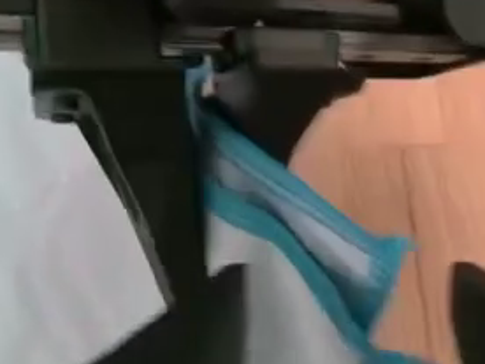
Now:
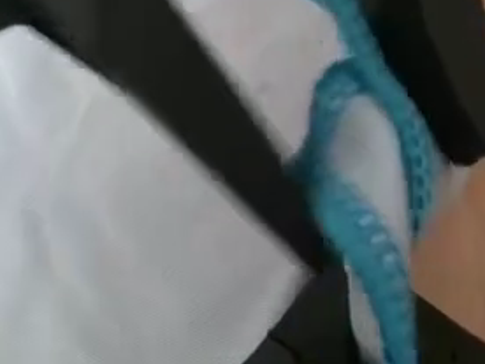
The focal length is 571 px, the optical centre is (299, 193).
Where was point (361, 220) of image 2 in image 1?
moved
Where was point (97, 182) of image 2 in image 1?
[92, 241]
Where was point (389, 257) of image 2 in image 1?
moved
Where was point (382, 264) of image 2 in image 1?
moved
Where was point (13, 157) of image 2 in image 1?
[1, 202]
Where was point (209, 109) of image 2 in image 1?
moved
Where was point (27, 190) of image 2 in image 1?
[23, 237]
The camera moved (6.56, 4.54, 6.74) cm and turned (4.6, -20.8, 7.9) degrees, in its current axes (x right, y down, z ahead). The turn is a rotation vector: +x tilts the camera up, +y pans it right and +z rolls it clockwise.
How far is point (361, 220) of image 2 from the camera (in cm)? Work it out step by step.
Same point in image 1: it moved, so can't triangulate
Depth by eye ≈ 7.1 cm
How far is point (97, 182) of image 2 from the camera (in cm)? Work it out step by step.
Same point in image 1: (92, 241)
Lens distortion: small
Corrected for the turn = (92, 241) rotated by (-4.6, 20.8, -7.9) degrees = (317, 297)
Disparity in x = 317 - 97 = 220 px
Pixels from centre = 317 - 299 = 18 px
Depth = (focal length * move right - pixels from centre * move ahead) / disparity = (571 * 6.56 - 18 * 6.74) / 220 = (3745.76 - 121.32) / 220 = 3624.44 / 220 = 16.5 cm
